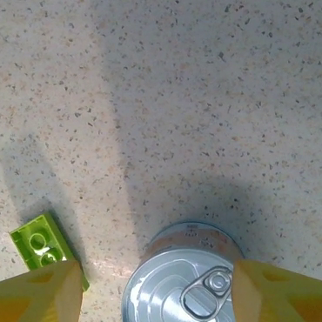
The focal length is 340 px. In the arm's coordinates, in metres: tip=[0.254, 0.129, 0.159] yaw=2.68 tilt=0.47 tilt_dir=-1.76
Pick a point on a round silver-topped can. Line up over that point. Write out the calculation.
Round silver-topped can: at (185, 300)
Going straight down, the gripper lands at: (184, 199)
Offset right in the picture ≈ 0.003 m
Offset up in the picture ≈ -0.047 m
Picture right, in the arm's axes = (cos(yaw), sin(yaw)) = (cos(2.68), sin(2.68)) = (-0.895, 0.445)
Picture up, in the arm's axes = (-sin(yaw), cos(yaw)) = (-0.445, -0.895)
Move = offset right · picture right + offset up · picture up = 0.003 · (-0.895, 0.445) + (-0.047) · (-0.445, -0.895) = (0.018, 0.043) m
Target = tip + move = (0.254, 0.129) + (0.018, 0.043) = (0.272, 0.172) m
Distance to move = √(0.018² + 0.043²) = 0.047 m
Lined up already (within 0.02 m)? 0.047 ≥ 0.02, so no
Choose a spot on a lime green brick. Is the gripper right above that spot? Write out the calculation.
Lime green brick: at (43, 242)
Going straight down, the gripper lands at: (184, 199)
Offset right in the picture ≈ -0.103 m
Offset up in the picture ≈ -0.031 m
Picture right, in the arm's axes = (cos(yaw), sin(yaw)) = (cos(2.68), sin(2.68)) = (-0.895, 0.445)
Picture up, in the arm's axes = (-sin(yaw), cos(yaw)) = (-0.445, -0.895)
Move = offset right · picture right + offset up · picture up = -0.103 · (-0.895, 0.445) + (-0.031) · (-0.445, -0.895) = (0.106, -0.018) m
Target = tip + move = (0.254, 0.129) + (0.106, -0.018) = (0.360, 0.111) m
Distance to move = √(0.106² + (-0.018)²) = 0.108 m
Lined up (within 0.02 m)? 0.108 ≥ 0.02, so no
